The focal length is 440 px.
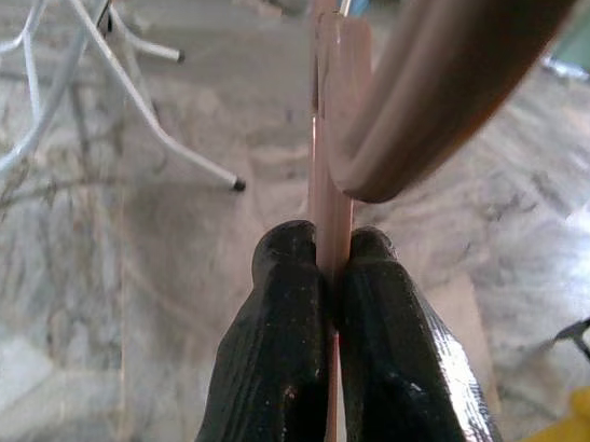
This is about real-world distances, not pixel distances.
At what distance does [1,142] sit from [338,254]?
45.50 inches

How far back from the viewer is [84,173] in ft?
3.286

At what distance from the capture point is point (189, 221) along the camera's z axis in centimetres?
98.7

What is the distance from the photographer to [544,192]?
57.47 inches

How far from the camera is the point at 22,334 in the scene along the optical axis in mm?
756

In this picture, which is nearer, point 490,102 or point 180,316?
point 490,102

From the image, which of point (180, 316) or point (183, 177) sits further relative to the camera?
point (183, 177)

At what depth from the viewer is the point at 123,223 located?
94.1 centimetres

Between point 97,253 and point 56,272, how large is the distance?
81 millimetres

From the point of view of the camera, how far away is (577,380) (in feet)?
3.294

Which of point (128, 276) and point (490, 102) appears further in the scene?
point (128, 276)

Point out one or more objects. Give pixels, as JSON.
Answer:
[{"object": "pink hanger", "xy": [326, 122]}]

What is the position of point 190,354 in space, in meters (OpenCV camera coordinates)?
(-0.193, 0.247, 0.811)

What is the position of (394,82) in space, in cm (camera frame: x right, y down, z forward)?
(1.4, -2.0, 6.6)

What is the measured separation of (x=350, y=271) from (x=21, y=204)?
1014mm

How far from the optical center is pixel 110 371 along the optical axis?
0.757 meters

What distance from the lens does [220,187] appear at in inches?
42.38
